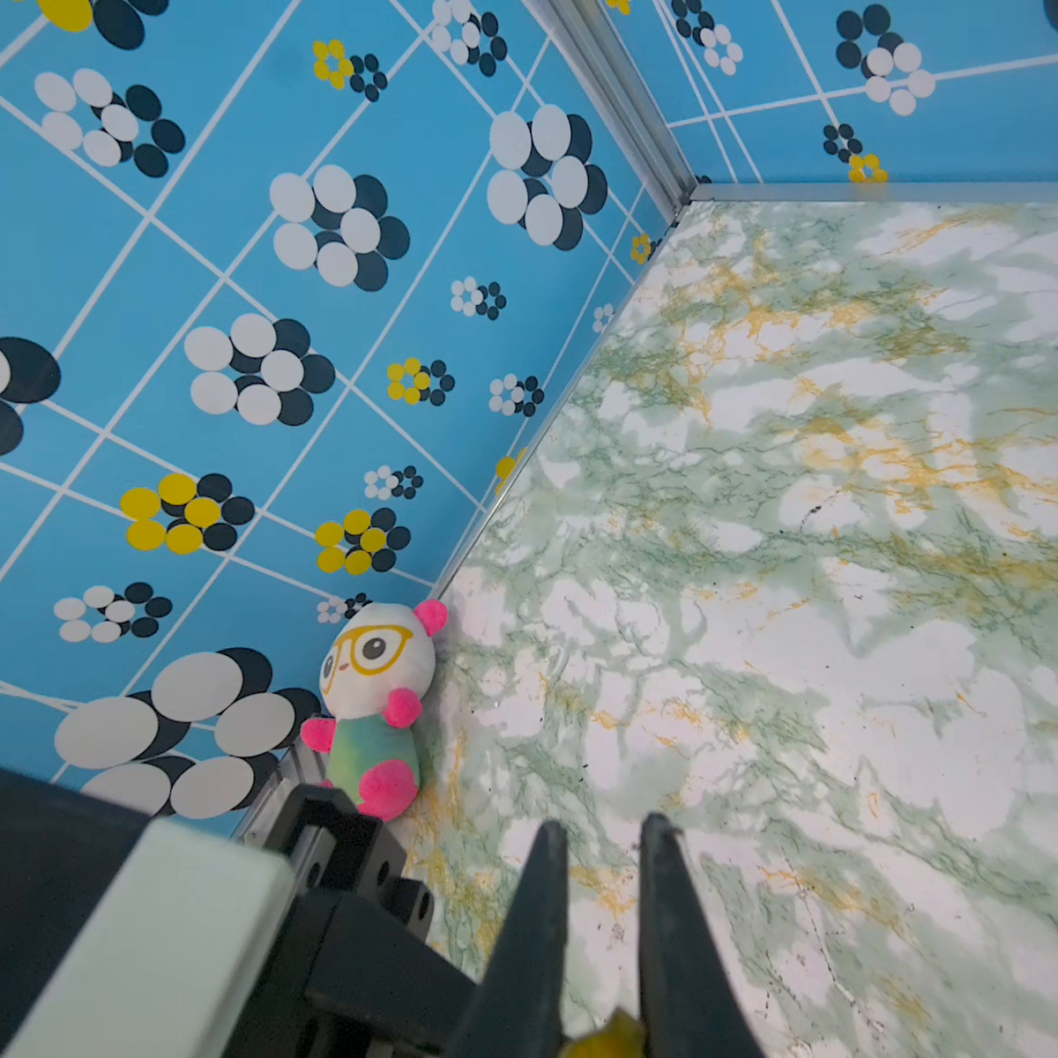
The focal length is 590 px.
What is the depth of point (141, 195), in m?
0.45
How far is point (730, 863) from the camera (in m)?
0.35
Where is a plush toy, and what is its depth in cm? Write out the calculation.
Position in the image: (377, 670)
Edges: (322, 695), (421, 712)
Apparent size = √((421 - 322)² + (712 - 695)²) = 100 px
Real size ≈ 9.8 cm
Depth = focal length · real size / apparent size = 590 · 9.8 / 100 = 57.8 cm
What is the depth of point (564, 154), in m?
0.63
